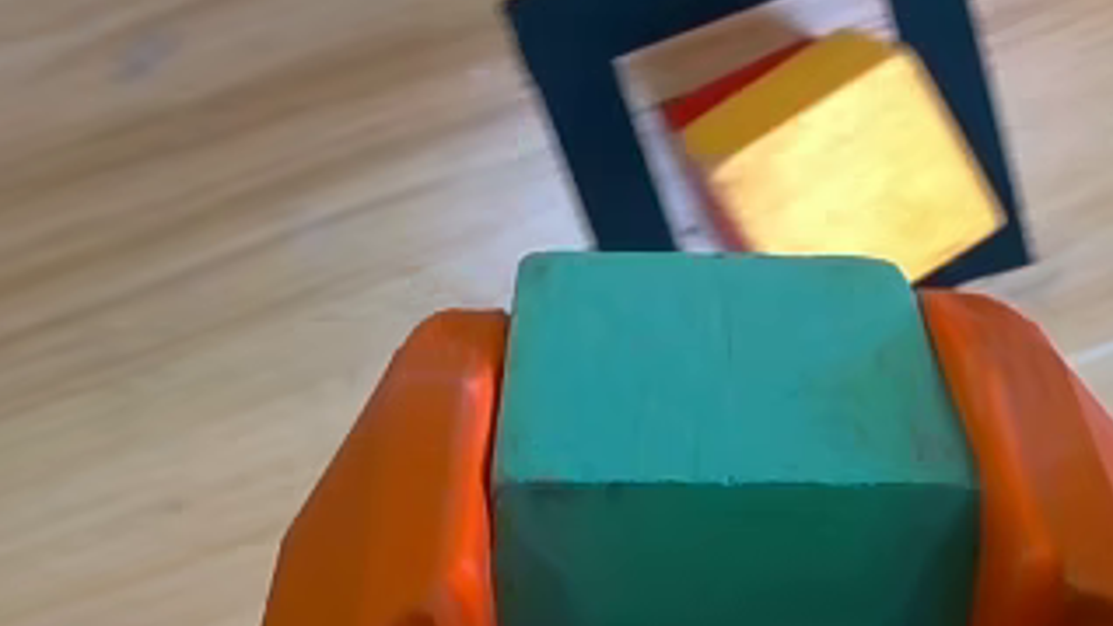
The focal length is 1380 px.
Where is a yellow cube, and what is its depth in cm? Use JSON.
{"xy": [841, 162], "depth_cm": 23.9}
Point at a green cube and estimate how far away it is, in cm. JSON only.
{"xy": [726, 456], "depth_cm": 11.4}
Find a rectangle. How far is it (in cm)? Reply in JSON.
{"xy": [579, 75], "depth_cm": 31.1}
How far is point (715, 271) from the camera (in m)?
0.138
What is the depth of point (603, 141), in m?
0.316
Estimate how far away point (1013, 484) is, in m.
0.108
